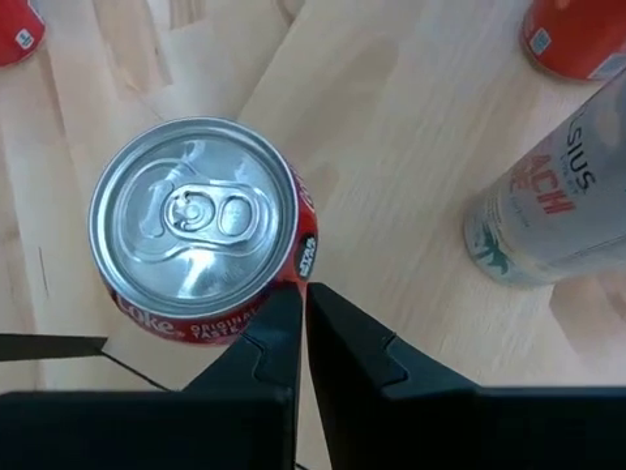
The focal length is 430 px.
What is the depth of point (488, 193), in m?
0.20
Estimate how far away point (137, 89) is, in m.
0.32
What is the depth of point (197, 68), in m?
0.32
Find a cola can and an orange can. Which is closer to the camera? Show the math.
Cola can: at (204, 234), depth ≈ 11.1 cm
Orange can: at (587, 37), depth ≈ 21.6 cm
Comparison: 11.1 < 21.6
Closer: cola can
